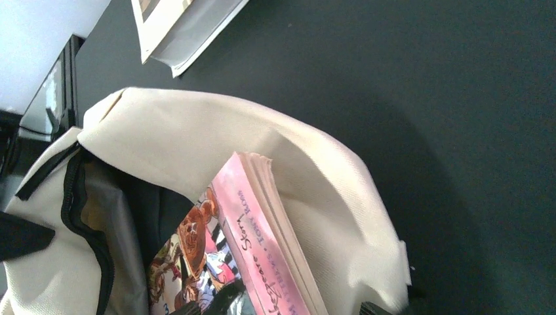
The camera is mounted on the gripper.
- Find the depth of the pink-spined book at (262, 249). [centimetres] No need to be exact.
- The pink-spined book at (262, 249) appears at a camera distance of 14 cm.
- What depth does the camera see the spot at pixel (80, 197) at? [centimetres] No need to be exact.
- The depth of the spot at pixel (80, 197) is 21 cm.
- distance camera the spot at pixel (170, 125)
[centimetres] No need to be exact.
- The spot at pixel (170, 125) appears at a camera distance of 18 cm.
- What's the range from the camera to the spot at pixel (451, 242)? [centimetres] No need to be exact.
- The spot at pixel (451, 242) sits 14 cm from the camera.
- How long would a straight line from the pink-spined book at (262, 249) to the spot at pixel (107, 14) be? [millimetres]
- A straight line from the pink-spined book at (262, 249) to the spot at pixel (107, 14) would be 572 mm long.
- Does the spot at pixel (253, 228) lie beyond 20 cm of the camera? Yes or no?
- no
